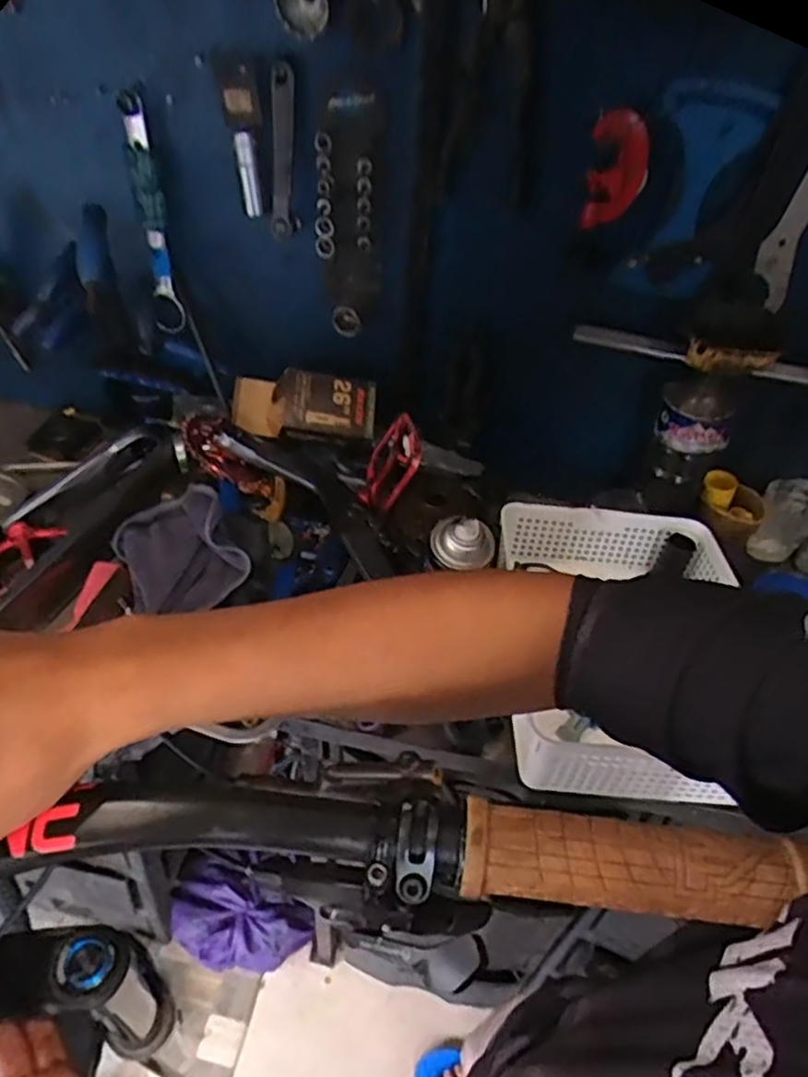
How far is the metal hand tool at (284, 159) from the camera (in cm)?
70.9
